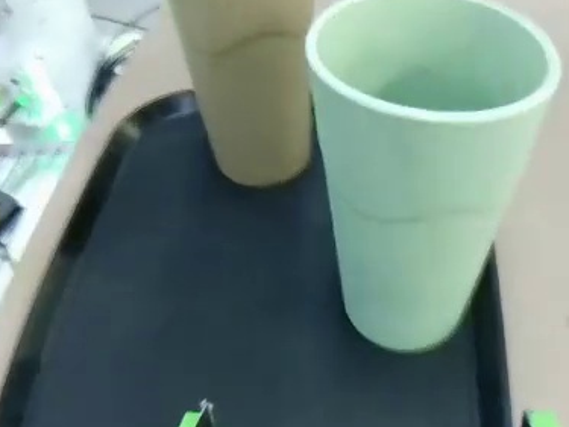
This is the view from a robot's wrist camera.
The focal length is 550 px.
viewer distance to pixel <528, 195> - 34 centimeters
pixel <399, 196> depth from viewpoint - 18 centimeters
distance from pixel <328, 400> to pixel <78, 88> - 56 centimeters
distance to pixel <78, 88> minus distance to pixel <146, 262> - 33 centimeters
